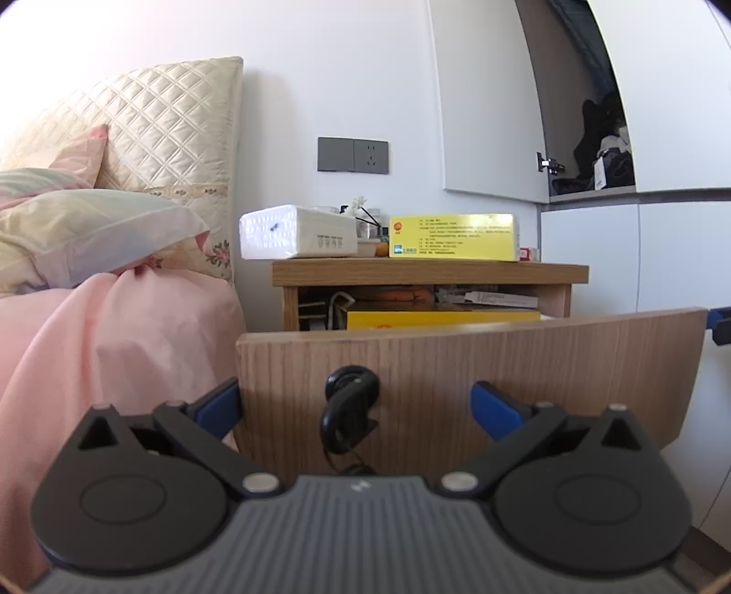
Input: From this vantage point, how far off is the point at <307, 408> (cm)?
Output: The point at <307, 408> sits about 13.2 cm away.
Input: From this vantage point, how far off is the point at <253, 376> (cm)?
Output: The point at <253, 376> sits about 12.8 cm away.
Input: From this vantage point, how far off is the point at <325, 379> (cm)?
Output: The point at <325, 379> sits about 13.2 cm away.
Input: From this vantage point, how far off is the point at <341, 233> (cm)?
Output: The point at <341, 233> sits about 42.6 cm away.
Input: From this vantage point, how far off is the point at <467, 429> (cm)?
Output: The point at <467, 429> sits about 14.4 cm away.
Input: From this vantage point, how far off is the point at <245, 291> (cm)?
Output: The point at <245, 291> sits about 72.0 cm away.
Input: What depth would a depth sensor at the camera report for the point at <217, 495> (cm)?
Output: The point at <217, 495> sits about 5.2 cm away.
Input: In the actual world, the point at <217, 495> is how far from the point at <253, 376> (cm)?
Output: 7.8 cm or so.
